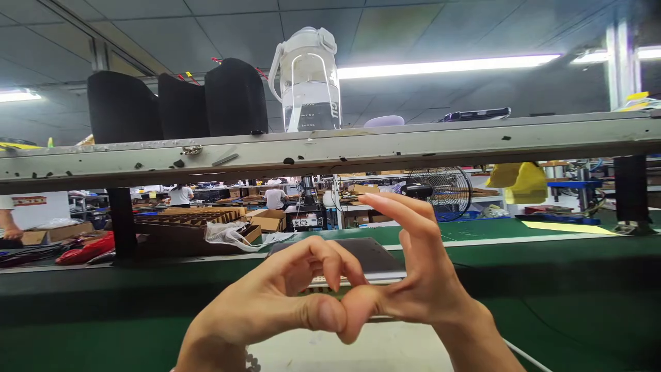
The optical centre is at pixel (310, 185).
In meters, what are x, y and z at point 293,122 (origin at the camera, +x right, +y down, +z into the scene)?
(-0.030, -0.145, 0.280)

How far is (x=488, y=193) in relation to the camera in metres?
2.561

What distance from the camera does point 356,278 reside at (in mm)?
114

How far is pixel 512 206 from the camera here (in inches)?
107.44

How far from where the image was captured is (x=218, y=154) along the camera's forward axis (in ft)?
0.706

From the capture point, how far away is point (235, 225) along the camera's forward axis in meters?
0.820

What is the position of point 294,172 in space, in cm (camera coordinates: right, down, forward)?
(-5.7, -5.8, 58.1)

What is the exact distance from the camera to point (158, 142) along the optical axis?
0.216m

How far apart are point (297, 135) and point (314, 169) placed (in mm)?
360

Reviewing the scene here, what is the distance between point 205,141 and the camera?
0.707ft

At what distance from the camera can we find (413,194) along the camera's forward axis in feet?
4.227

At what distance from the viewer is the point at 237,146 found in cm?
21.8

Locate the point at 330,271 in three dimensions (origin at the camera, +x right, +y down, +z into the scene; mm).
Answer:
(13, 73, 103)
